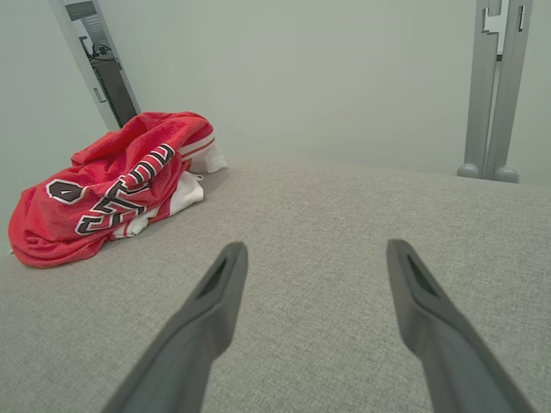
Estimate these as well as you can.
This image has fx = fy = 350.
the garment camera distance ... 343 millimeters
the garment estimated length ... 251 millimeters
